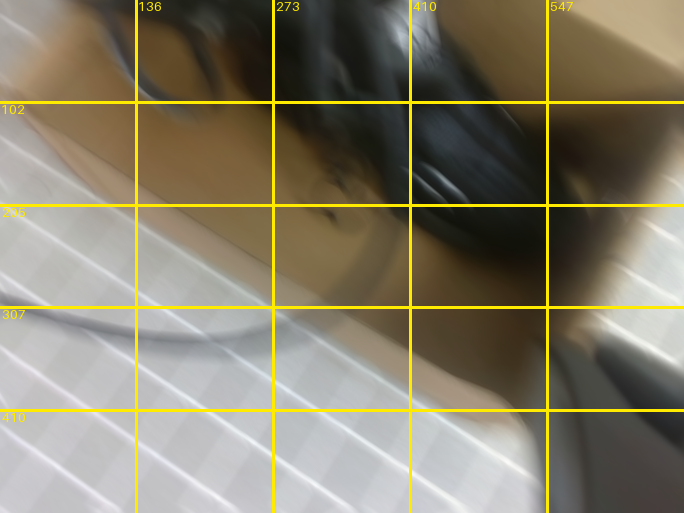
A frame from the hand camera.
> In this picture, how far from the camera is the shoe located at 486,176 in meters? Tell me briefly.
0.415 meters or so.
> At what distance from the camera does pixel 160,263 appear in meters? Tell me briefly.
Approximately 0.448 meters.
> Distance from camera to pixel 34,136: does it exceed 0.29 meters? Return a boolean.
true
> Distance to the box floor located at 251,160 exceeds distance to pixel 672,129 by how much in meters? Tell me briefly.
0.103 meters behind.
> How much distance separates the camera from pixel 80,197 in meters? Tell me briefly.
0.461 meters, roughly.
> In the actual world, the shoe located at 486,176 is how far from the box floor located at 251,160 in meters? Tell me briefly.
Looks like 0.168 meters.
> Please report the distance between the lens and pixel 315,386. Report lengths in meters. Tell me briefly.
Roughly 0.428 meters from the viewpoint.
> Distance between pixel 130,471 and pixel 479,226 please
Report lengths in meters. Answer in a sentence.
It comes to 0.277 meters.
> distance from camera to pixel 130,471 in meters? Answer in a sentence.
It's 0.412 meters away.
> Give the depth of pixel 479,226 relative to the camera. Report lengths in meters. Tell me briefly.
0.433 meters.
